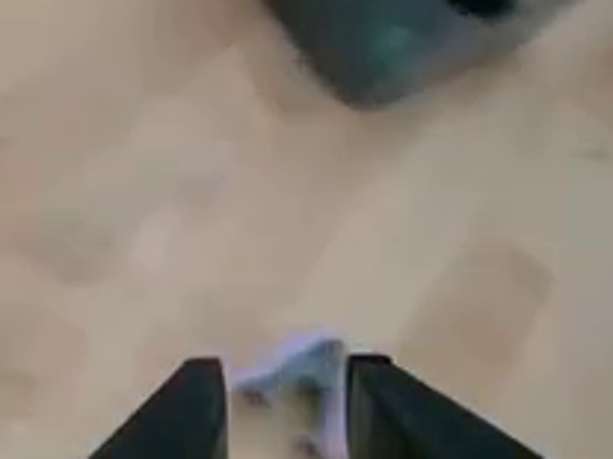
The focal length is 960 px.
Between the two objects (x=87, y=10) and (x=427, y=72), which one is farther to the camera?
(x=427, y=72)

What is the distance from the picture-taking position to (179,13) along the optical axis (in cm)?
43.3

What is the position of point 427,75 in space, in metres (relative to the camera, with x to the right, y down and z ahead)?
(0.056, -0.073, 0.463)

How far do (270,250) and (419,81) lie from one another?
0.12m

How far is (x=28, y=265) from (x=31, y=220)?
0.02 meters

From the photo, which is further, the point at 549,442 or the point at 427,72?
the point at 427,72

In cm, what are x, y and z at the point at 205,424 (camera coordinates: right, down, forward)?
(-0.9, 1.7, 8.5)

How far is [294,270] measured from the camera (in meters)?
0.40

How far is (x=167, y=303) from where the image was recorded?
359 millimetres

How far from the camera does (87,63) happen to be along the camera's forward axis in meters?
0.39

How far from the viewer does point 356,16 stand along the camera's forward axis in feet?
1.40

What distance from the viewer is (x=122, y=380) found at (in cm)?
33.6

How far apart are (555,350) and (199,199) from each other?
18.0 cm

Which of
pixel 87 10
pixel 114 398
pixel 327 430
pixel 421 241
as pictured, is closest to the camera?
pixel 114 398

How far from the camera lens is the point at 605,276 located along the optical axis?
0.49 meters

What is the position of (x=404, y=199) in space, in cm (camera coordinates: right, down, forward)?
(4.3, -1.4, 44.8)

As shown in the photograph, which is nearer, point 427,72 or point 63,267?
point 63,267

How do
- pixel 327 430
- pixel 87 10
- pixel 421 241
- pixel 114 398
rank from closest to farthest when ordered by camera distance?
pixel 114 398, pixel 327 430, pixel 87 10, pixel 421 241

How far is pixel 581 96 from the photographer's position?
559 mm

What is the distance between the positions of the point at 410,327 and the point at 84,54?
179 millimetres

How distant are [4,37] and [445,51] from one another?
0.20 m

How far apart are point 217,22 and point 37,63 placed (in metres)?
0.10

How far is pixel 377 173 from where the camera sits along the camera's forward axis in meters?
0.45
